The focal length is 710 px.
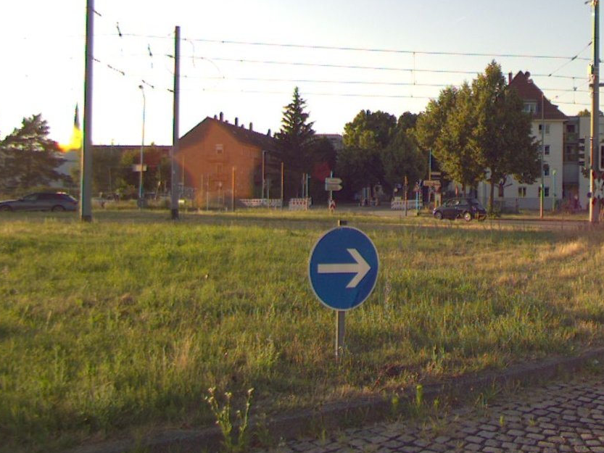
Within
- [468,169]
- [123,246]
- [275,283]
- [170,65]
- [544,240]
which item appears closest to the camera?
[275,283]

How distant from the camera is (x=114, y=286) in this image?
27.0 ft

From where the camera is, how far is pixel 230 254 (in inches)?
441

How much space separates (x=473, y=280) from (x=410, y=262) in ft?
7.82

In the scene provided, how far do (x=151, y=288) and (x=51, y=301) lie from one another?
0.96 m

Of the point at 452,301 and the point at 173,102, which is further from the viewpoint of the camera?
the point at 173,102

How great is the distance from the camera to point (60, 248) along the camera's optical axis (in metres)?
11.6

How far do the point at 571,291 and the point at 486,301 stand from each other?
62.8 inches

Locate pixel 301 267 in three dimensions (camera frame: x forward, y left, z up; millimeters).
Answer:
(5169, -11, -276)

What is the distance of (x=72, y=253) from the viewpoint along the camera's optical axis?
36.6ft

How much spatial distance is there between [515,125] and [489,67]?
17.5 ft

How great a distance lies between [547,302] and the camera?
24.3ft

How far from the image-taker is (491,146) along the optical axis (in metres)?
54.7

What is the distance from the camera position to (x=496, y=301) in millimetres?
7271

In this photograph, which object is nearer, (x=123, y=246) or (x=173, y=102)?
(x=123, y=246)

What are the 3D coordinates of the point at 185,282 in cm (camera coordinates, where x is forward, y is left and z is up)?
(848, 128, -60)

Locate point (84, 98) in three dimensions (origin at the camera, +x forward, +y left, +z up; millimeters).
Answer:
(25839, 7278, 4230)

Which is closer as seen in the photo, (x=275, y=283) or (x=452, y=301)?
(x=452, y=301)

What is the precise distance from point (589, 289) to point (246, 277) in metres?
4.13

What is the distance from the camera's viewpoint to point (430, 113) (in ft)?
224

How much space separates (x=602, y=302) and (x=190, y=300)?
4.13 metres

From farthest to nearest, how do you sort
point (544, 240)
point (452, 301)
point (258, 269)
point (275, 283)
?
point (544, 240)
point (258, 269)
point (275, 283)
point (452, 301)

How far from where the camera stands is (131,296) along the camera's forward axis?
24.9ft
